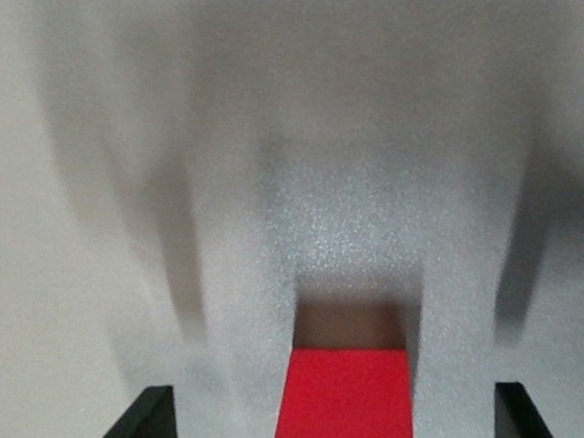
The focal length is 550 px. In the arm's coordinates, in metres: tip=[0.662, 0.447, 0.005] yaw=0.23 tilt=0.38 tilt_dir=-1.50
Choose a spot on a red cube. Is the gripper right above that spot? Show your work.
Red cube: at (344, 424)
Spot straight below the gripper: (335, 393)
Offset right in the image ≈ 0.005 m
Offset up in the image ≈ 0.010 m (measured in the arm's xy plane; from this camera angle, the point appears below the landing spot)
Image right, in the arm's axes = (cos(yaw), sin(yaw)) = (cos(0.23), sin(0.23)) = (0.974, 0.228)
Image up, in the arm's axes = (-sin(yaw), cos(yaw)) = (-0.228, 0.974)
Move = offset right × image right + offset up × image up = 0.005 × (0.974, 0.228) + 0.010 × (-0.228, 0.974) = (0.003, 0.011) m
New position = tip + move = (0.662, 0.447) + (0.003, 0.011) = (0.665, 0.458) m
Distance to move = √(0.003² + 0.011²) = 0.011 m
Lined up (within 0.02 m)? 0.011 < 0.02, so yes
